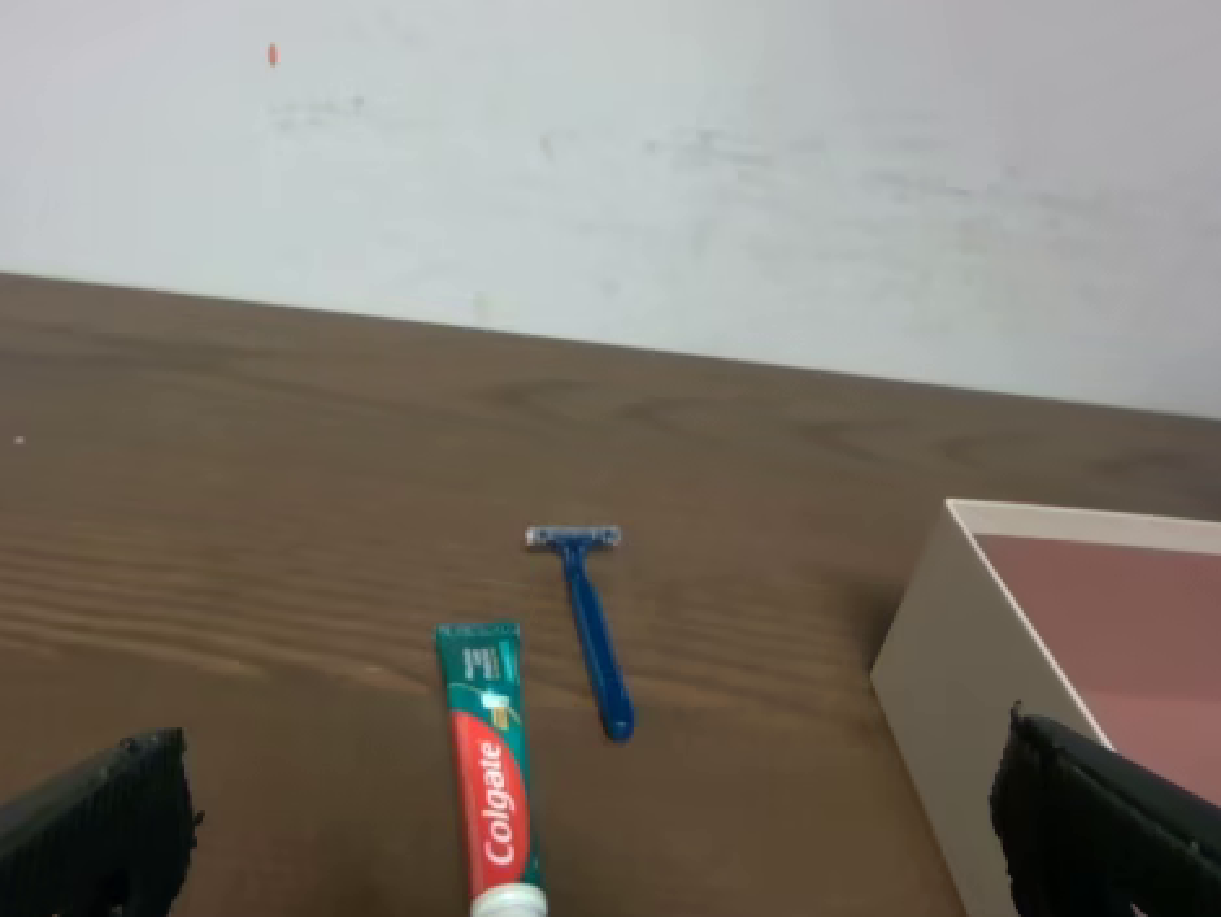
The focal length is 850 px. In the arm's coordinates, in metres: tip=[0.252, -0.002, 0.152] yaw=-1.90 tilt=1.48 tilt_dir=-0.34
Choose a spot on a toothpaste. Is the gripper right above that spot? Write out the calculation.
Toothpaste: pixel (476, 648)
Going straight down, the gripper lands: below the picture
Error right in the picture ≈ -0.017 m
Error up in the picture ≈ 0.179 m
Picture right, in the arm's axes = (cos(yaw), sin(yaw)) = (cos(-1.90), sin(-1.90)) = (-0.323, -0.946)
Picture up, in the arm's axes = (-sin(yaw), cos(yaw)) = (0.946, -0.323)
Move = error right × picture right + error up × picture up = -0.017 × (-0.323, -0.946) + 0.179 × (0.946, -0.323) = (0.175, -0.042) m
Target = tip + move = (0.252, -0.002) + (0.175, -0.042) = (0.427, -0.044) m
Length of the move = √(0.175² + (-0.042)²) = 0.180 m
Lined up (within 0.02 m)? 0.180 ≥ 0.02, so no
